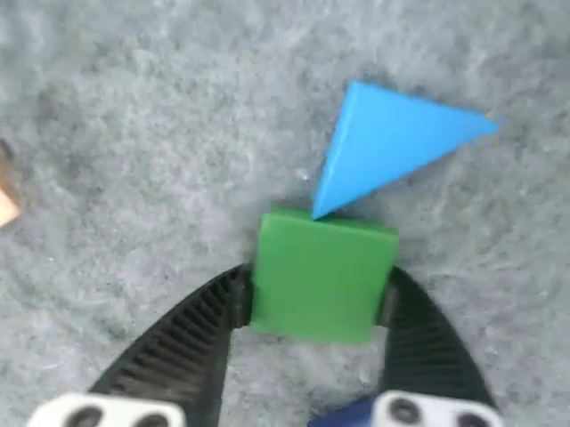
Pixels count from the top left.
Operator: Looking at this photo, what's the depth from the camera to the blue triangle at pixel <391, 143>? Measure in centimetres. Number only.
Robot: 9.4
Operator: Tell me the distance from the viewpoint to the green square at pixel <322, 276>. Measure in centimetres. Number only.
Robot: 10.9
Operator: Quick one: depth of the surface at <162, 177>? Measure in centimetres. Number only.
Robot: 10.5
